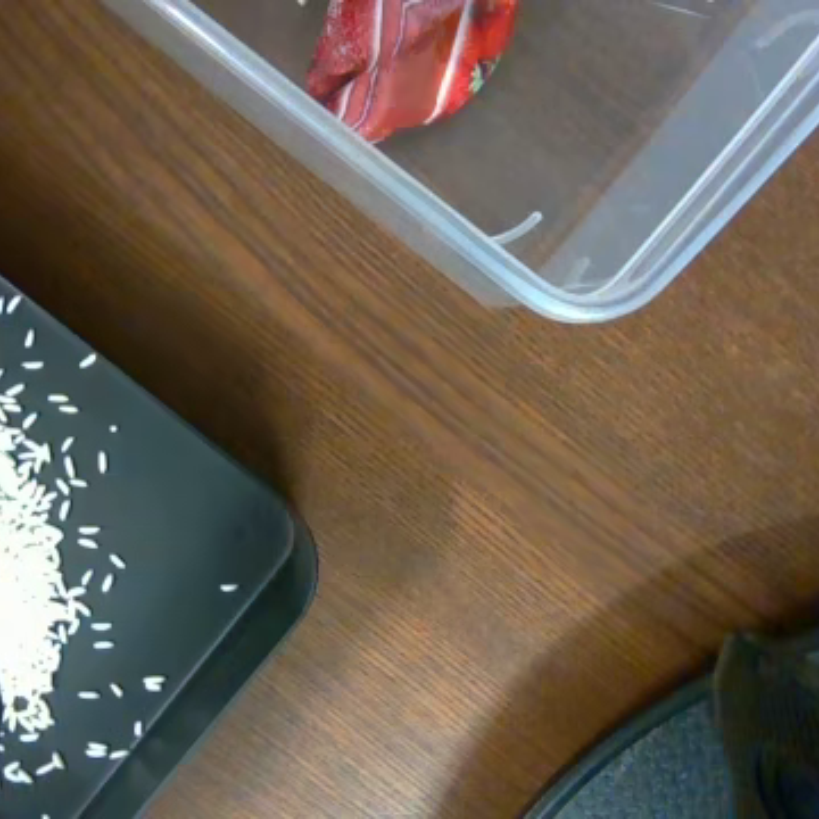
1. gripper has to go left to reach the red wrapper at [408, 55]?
No.
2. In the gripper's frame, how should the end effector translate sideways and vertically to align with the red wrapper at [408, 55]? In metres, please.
0.014 to the right, then 0.071 up
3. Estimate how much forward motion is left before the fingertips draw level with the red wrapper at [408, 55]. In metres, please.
0.169
